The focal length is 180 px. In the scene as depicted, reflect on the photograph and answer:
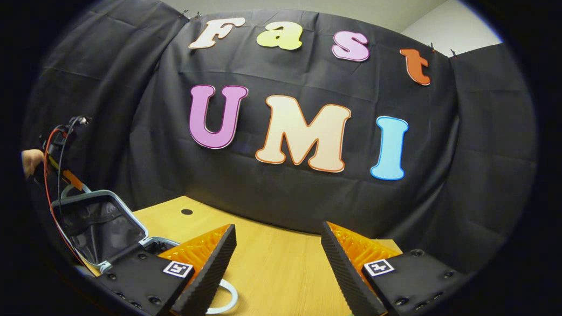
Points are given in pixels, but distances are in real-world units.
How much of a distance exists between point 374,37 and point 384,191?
0.947 metres

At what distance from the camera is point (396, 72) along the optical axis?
24.95 inches

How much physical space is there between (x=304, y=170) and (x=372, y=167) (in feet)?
0.992

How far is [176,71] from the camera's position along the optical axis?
69.5cm

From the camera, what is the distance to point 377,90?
0.658 m

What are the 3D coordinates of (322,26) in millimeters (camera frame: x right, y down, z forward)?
(236, -819, 665)

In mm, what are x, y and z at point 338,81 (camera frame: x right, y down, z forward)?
(262, -388, 678)

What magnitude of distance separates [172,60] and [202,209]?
3.083ft

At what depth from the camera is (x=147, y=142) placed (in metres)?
0.727

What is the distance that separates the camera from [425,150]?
2.061 ft

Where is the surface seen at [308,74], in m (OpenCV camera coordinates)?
(0.126, -0.422, 0.683)

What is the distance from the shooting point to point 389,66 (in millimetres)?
637

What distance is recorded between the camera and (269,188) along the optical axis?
716 millimetres

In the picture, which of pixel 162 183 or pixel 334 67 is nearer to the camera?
pixel 334 67

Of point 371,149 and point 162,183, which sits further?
point 162,183

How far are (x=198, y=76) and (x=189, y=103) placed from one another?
0.164m

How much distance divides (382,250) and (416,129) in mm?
829

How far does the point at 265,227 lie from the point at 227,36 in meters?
1.135

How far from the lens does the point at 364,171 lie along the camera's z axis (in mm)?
673

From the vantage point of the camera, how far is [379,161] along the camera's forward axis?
0.665 metres
